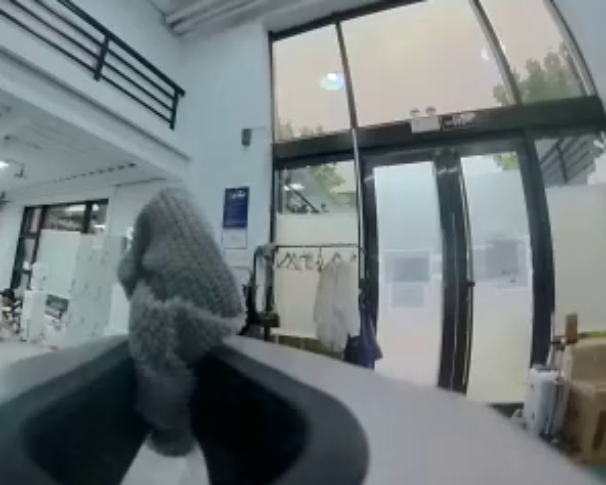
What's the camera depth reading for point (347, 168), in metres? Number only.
3.42
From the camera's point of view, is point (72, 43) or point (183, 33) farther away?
point (183, 33)
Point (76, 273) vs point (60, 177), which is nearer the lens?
point (76, 273)
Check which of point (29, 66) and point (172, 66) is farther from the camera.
point (172, 66)
